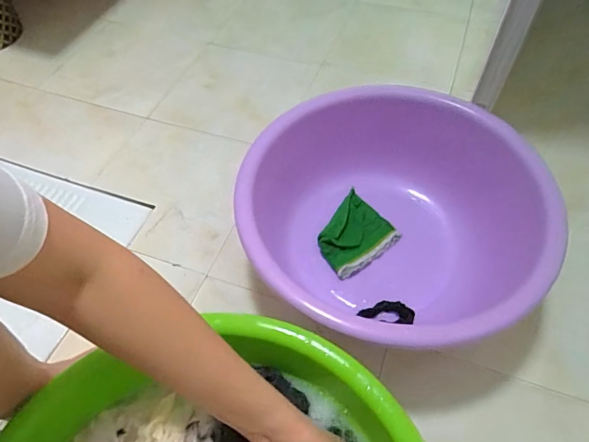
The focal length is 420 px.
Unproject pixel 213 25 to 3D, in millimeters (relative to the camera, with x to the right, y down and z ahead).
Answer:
(-224, -541, 1173)

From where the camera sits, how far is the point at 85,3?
120.8 cm

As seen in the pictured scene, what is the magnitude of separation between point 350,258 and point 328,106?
0.818 ft

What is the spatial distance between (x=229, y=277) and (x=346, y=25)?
28.46 inches

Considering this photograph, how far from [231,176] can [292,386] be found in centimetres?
43.2

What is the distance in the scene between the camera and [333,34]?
3.437 ft

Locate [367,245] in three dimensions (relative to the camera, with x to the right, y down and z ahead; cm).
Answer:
(11.7, 3.9, 68.3)

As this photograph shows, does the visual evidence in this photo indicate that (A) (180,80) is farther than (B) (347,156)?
Yes

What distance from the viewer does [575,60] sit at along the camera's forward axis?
1.241 metres

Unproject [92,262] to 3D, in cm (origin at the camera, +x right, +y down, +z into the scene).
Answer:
(-15.5, 3.2, 32.6)

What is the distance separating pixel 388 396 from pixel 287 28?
91.3cm

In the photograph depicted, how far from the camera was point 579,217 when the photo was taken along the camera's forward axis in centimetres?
78.4

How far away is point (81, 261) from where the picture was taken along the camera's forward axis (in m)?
0.322

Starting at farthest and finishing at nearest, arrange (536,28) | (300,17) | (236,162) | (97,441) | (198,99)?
1. (536,28)
2. (300,17)
3. (198,99)
4. (236,162)
5. (97,441)

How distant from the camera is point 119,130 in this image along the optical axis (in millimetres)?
902

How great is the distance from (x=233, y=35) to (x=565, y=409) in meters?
1.048

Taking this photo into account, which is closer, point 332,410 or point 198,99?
point 332,410

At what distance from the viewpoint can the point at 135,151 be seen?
86.2 centimetres

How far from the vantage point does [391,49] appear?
3.368 ft

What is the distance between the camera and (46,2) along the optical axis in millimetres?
1184

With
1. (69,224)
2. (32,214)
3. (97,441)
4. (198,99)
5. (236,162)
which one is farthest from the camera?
(198,99)

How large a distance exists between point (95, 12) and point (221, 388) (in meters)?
1.222

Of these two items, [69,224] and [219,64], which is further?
[219,64]
